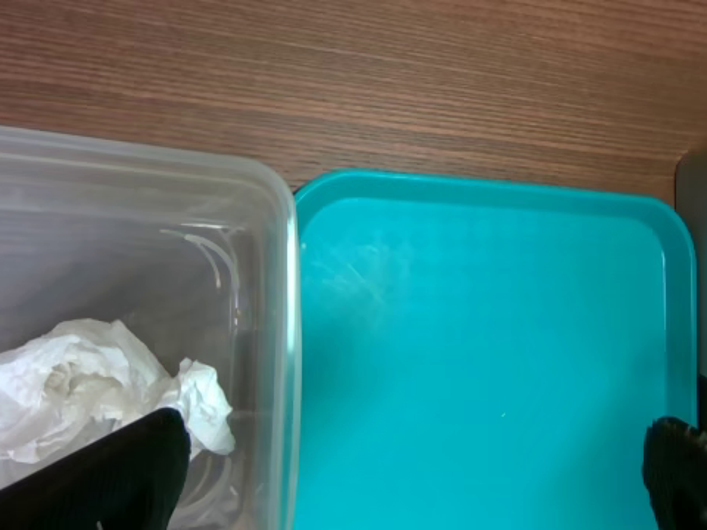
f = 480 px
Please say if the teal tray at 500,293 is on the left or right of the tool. Right.
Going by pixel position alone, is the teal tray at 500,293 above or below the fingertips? Above.
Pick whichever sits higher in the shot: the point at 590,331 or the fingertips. The point at 590,331.
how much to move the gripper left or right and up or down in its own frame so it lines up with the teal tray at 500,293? 55 millimetres to the right and 84 millimetres down.
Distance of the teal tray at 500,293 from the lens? 317 millimetres.
